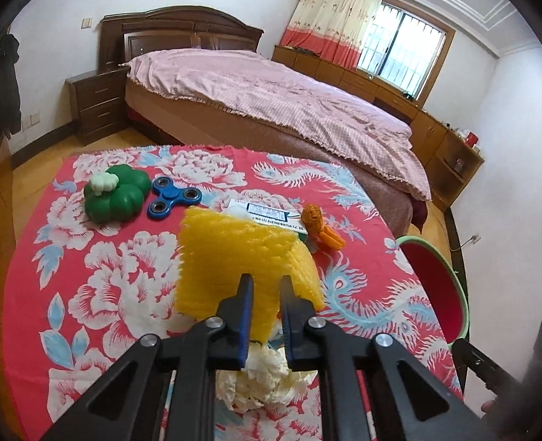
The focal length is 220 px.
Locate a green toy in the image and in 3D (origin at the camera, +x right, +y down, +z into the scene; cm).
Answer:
(114,194), at (-17.7, -3.0, 20.0)

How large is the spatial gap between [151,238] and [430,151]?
2.935 m

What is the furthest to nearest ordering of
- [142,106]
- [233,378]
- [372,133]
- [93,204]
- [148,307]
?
[142,106]
[372,133]
[93,204]
[148,307]
[233,378]

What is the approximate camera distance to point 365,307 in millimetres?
219

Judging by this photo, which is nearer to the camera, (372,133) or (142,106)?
(372,133)

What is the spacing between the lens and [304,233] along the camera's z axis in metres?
0.236

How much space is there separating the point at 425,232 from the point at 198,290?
6.175 feet

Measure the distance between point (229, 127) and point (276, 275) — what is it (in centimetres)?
87.4

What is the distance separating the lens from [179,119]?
99.3cm

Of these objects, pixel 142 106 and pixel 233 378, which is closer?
pixel 233 378

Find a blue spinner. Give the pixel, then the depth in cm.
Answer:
(174, 199), 24.7 cm

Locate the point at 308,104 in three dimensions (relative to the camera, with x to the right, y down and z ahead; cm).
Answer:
(19.3, -60.0, 100.4)

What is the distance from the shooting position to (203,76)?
3.176 feet

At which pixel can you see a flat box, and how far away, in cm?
[268,215], 24.3 cm

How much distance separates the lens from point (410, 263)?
1.330 feet

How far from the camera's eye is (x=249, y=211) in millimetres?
239

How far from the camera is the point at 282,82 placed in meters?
1.341

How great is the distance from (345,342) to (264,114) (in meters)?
0.886

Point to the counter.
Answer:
[105, 274]

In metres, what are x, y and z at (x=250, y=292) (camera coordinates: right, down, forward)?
(-0.010, 0.035, 0.102)

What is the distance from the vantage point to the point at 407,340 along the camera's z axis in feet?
0.646
